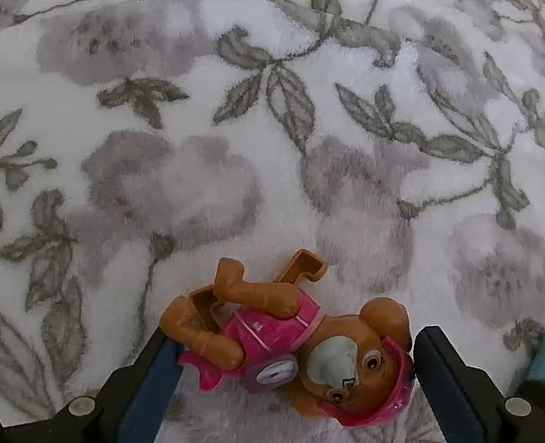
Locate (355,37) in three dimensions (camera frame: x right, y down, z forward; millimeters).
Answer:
(39, -90, 164)

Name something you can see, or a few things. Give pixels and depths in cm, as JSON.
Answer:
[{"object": "floral blanket", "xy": [236, 89], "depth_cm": 14.7}]

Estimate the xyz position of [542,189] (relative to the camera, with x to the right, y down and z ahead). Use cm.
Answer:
(15.5, -2.0, 17.5)

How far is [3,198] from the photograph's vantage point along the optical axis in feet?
0.384

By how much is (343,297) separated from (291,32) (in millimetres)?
119

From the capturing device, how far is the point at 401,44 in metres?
0.167

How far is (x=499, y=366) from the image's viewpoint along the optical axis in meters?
0.148

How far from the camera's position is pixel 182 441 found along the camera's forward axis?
114 mm

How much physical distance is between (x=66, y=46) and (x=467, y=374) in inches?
7.36

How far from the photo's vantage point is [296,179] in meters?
0.144

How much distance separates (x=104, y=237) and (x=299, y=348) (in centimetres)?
7.7

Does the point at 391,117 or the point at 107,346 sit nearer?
the point at 107,346

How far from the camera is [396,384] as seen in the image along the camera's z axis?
0.330 ft

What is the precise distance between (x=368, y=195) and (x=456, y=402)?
9.3 cm

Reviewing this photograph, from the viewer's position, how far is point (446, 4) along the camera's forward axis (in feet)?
0.636

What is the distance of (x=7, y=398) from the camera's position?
10.2 centimetres

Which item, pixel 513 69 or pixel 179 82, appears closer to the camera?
pixel 179 82

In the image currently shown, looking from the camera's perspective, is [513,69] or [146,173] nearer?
[146,173]
